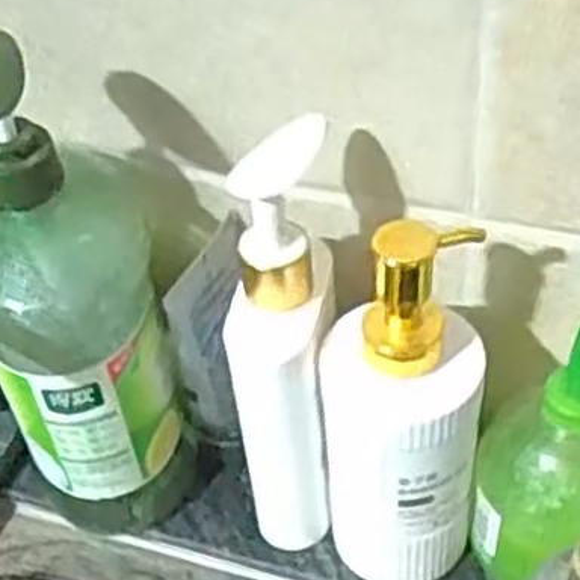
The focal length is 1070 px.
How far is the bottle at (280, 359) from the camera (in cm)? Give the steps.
Opposite edges: (283, 124), (280, 551)
True size ≈ 20.5 cm
Size in pixels = √((283 - 280)² + (551 - 124)²) = 427 px
Distance from the camera = focal length · true size / size in pixels = 1070 · 20.5 / 427 = 51.4 cm
